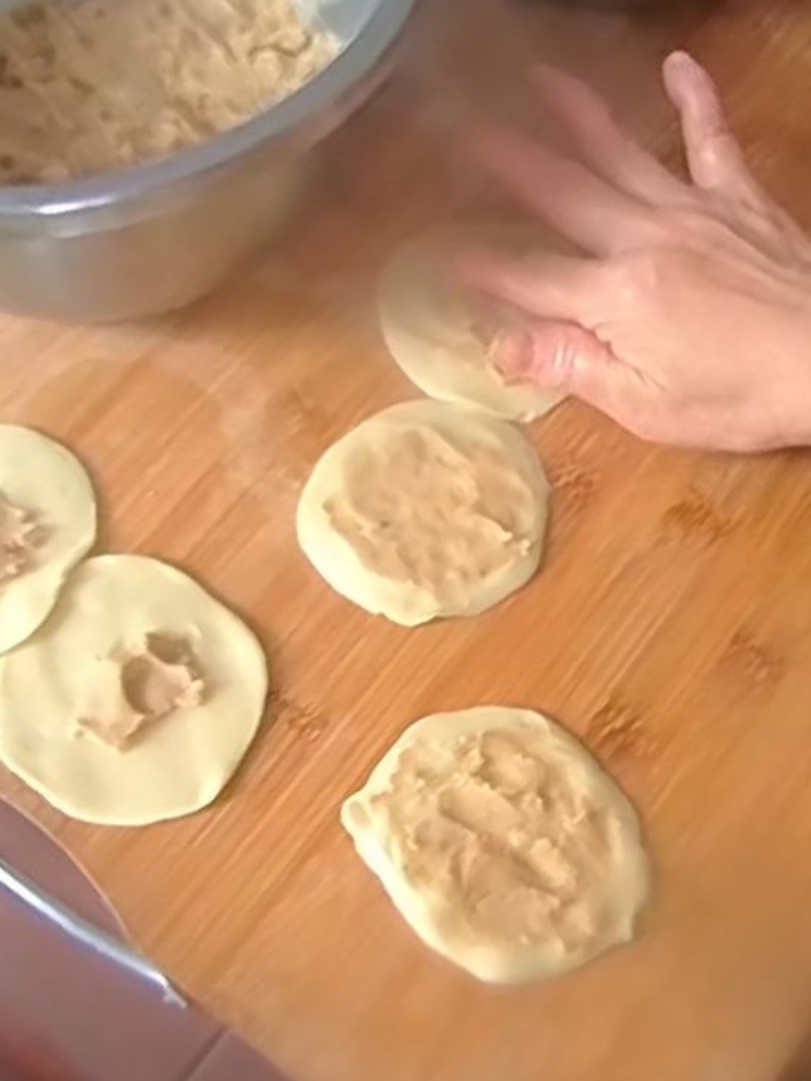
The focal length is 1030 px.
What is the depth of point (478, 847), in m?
0.31
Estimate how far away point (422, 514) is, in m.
0.34
